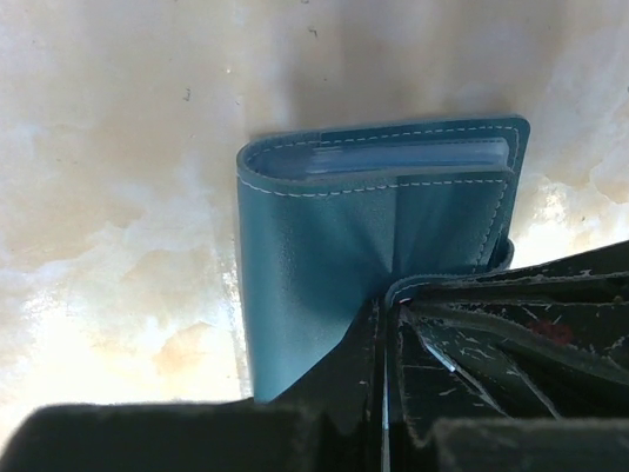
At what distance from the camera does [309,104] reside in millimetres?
123

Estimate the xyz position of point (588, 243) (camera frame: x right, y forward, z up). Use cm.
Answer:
(10.1, 17.6, -0.2)

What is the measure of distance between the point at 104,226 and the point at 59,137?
0.02 m

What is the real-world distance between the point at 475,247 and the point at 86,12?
0.337 ft

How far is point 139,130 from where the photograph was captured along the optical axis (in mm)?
118

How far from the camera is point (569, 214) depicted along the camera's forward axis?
165mm

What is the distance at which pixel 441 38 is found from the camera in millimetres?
120

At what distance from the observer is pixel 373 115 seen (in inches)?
5.03

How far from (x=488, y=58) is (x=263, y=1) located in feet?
0.19

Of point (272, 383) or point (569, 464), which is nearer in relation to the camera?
point (569, 464)

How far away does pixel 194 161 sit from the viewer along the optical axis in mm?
125

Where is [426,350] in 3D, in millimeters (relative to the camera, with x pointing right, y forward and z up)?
(23, 102, -23)

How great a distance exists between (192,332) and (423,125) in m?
0.09

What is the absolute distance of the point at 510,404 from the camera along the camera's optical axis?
101 mm

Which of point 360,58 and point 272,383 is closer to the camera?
point 360,58

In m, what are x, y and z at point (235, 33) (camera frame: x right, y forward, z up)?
(-0.016, 0.111, 0.042)

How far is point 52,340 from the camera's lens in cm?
14.7

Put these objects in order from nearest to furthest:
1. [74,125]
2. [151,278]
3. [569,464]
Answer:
[569,464], [74,125], [151,278]

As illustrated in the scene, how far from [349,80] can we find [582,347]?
0.08m

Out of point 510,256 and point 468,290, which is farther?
point 510,256

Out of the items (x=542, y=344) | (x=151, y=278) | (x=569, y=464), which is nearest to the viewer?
(x=569, y=464)

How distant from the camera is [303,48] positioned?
0.12 metres

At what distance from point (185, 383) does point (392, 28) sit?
124 mm
